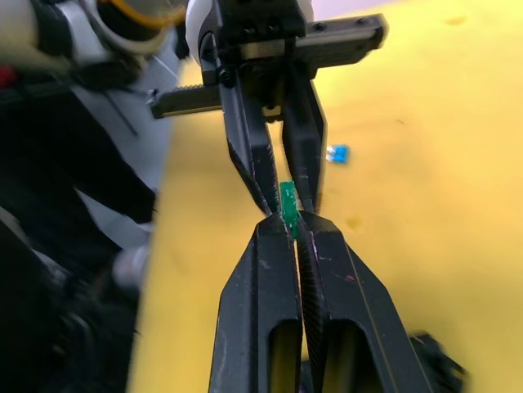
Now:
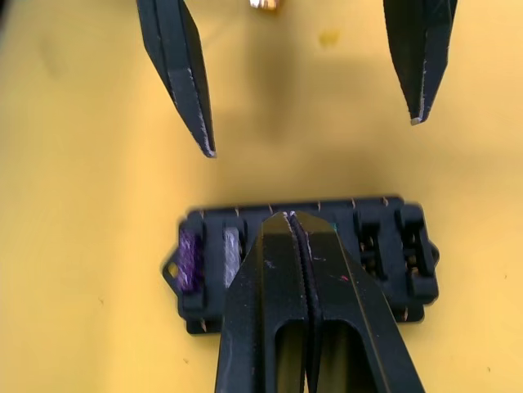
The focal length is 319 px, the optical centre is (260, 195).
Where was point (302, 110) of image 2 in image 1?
hidden
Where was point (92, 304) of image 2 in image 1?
out of view
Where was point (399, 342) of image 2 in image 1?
on the gripper
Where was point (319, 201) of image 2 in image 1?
hidden
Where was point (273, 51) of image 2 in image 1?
hidden
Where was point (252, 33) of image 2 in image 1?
hidden
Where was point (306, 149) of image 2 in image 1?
hidden
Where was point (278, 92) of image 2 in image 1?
hidden
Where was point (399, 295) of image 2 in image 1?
out of view
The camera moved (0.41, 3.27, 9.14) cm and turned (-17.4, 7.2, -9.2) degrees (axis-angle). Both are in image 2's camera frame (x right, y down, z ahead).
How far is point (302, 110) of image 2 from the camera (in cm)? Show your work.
Match in image 1: hidden, so can't triangulate
Estimated depth ≈ 15.7 cm
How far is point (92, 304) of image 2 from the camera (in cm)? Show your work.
Match in image 1: out of view, so can't triangulate
Estimated depth ≈ 13.3 cm
